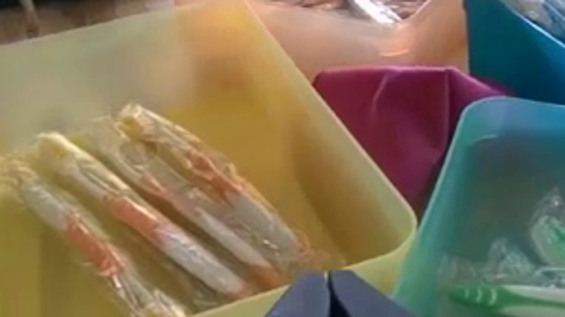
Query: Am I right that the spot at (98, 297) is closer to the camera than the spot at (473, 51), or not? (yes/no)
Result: yes
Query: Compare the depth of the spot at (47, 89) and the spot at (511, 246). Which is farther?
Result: the spot at (47, 89)
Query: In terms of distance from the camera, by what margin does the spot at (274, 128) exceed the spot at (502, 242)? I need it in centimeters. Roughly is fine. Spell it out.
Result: nine centimetres
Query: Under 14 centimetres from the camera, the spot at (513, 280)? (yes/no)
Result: no
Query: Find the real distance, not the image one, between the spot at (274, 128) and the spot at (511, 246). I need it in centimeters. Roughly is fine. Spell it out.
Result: fifteen centimetres
